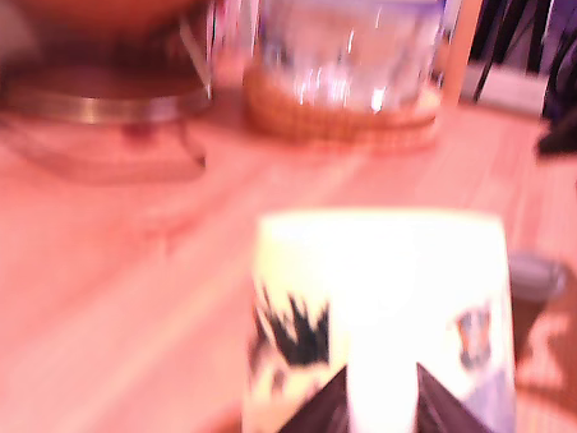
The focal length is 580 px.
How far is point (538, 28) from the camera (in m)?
2.87
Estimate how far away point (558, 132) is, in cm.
27.1
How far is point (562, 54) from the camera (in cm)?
236.9
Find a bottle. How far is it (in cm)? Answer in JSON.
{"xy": [351, 12], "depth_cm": 43.6}
